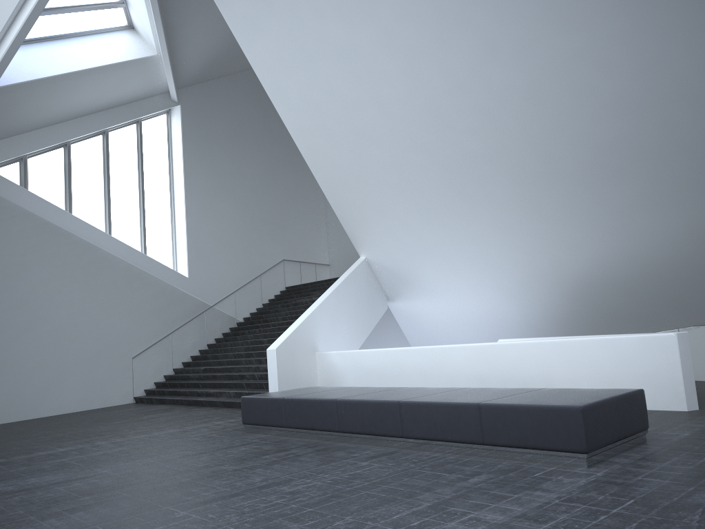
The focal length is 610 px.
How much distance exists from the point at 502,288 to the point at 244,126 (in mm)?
12799

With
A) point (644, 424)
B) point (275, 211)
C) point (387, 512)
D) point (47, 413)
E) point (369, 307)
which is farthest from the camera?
point (275, 211)

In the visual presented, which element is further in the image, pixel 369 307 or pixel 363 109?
pixel 369 307

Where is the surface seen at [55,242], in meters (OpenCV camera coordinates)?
(-7.78, -0.59, 15.98)

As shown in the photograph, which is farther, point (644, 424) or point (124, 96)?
point (124, 96)

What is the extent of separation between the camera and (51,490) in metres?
6.49

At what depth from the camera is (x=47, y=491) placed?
6.48 m

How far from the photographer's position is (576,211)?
1143 cm

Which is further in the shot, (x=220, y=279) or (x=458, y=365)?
(x=220, y=279)

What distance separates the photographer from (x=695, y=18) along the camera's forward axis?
748cm

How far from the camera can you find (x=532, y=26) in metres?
8.83

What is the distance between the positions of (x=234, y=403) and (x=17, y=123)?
28.7ft

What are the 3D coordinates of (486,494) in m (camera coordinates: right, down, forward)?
(1.10, 1.90, 5.03)

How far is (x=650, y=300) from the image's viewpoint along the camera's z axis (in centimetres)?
1233

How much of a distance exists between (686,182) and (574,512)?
6972 mm

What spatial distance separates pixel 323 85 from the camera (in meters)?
12.7

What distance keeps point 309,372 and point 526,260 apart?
551 centimetres

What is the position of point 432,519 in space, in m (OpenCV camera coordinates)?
(0.59, 1.87, 4.50)

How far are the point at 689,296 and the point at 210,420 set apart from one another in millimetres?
9429

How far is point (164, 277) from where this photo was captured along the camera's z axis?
1900 cm

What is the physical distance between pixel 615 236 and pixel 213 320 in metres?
13.5

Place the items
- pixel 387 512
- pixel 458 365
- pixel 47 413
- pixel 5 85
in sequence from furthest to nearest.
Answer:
pixel 47 413 > pixel 5 85 > pixel 458 365 > pixel 387 512

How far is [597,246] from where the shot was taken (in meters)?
11.9
